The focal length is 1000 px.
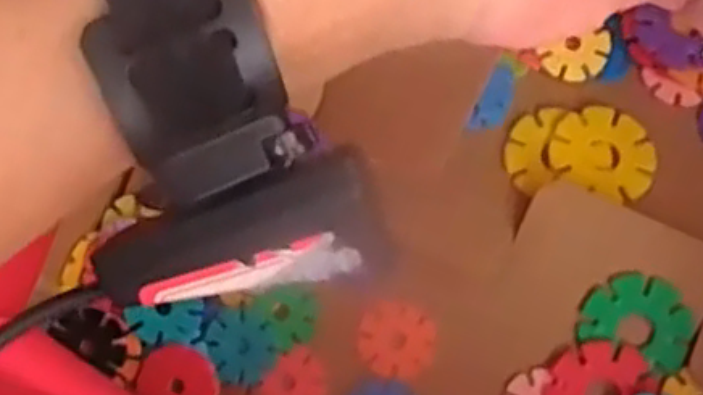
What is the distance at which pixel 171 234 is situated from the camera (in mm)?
245

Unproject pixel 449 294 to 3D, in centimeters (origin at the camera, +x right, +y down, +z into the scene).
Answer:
(3.9, 3.9, 39.7)

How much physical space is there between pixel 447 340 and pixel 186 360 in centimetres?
10.5

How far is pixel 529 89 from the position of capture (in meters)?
0.421

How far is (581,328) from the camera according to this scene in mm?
389

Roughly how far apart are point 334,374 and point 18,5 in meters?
0.234

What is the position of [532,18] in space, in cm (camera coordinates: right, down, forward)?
(4.1, -4.0, 23.1)

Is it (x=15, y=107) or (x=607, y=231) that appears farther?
(x=607, y=231)

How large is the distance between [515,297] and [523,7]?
0.622 ft

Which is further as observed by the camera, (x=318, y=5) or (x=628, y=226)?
(x=628, y=226)

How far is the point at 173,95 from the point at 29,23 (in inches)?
1.26

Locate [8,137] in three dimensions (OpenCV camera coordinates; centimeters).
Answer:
(-7.1, -1.2, 21.0)

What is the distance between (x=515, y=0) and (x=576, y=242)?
0.187 m

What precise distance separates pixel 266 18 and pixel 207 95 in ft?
0.066

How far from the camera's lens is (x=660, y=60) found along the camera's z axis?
1.385ft

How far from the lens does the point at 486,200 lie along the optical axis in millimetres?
399

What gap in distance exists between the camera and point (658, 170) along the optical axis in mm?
410

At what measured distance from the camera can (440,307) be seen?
39.7 cm

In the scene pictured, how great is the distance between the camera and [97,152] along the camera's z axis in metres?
0.223

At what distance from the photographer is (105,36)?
20.4 cm
